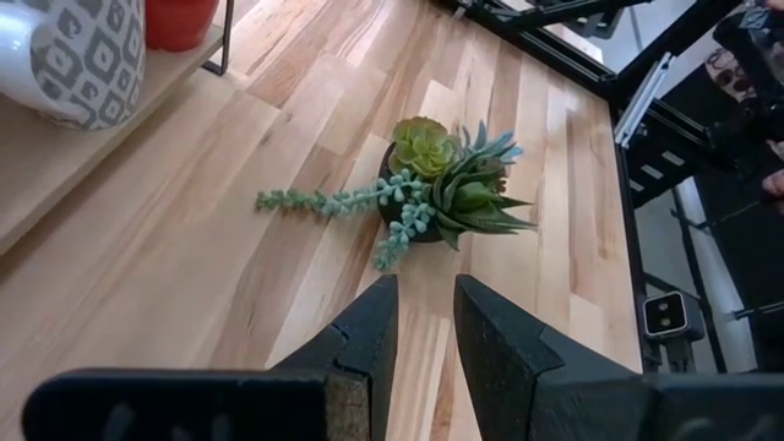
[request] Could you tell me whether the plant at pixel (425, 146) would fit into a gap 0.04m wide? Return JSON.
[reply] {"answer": false}
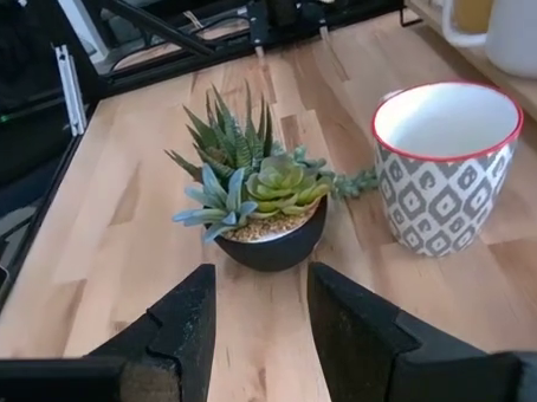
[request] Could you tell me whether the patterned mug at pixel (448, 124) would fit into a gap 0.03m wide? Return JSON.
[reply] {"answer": false}
